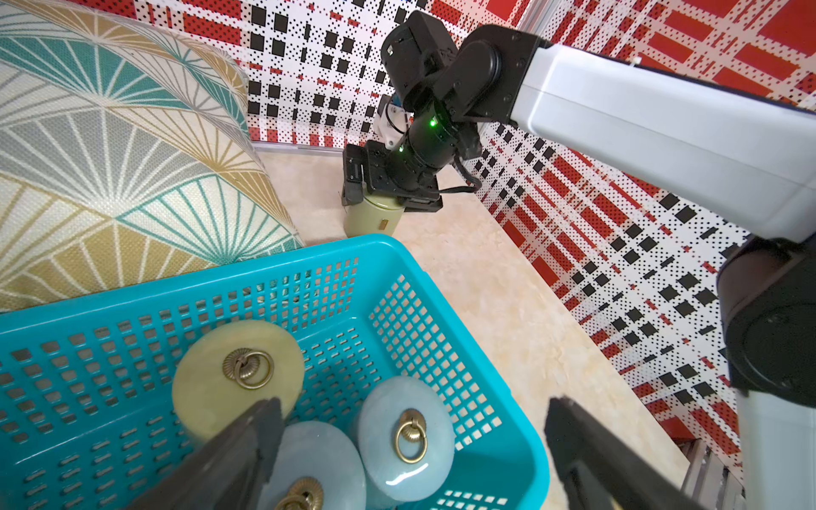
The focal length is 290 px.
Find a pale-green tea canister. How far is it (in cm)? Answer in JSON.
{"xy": [373, 216], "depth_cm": 40.3}
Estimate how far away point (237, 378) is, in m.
0.19
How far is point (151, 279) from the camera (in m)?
0.20
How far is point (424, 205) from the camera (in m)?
0.39
